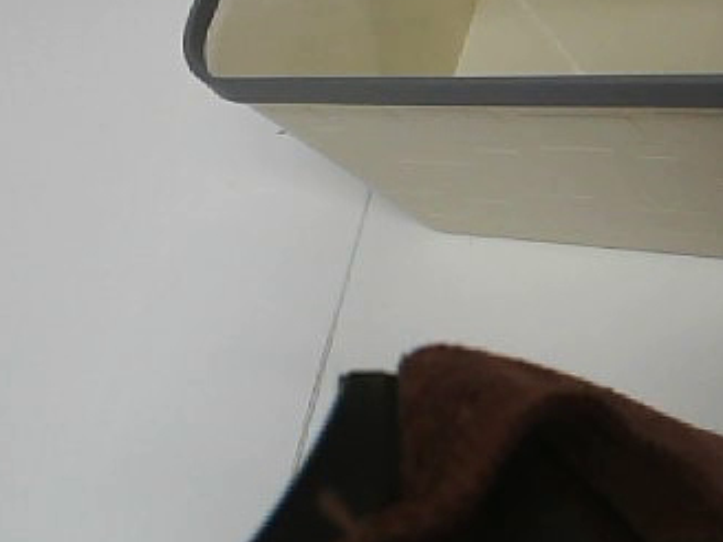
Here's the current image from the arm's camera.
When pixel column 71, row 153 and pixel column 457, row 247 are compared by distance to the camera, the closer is pixel column 457, row 247.
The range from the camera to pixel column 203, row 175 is 84.0 cm.
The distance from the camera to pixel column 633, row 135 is 45.0 cm.
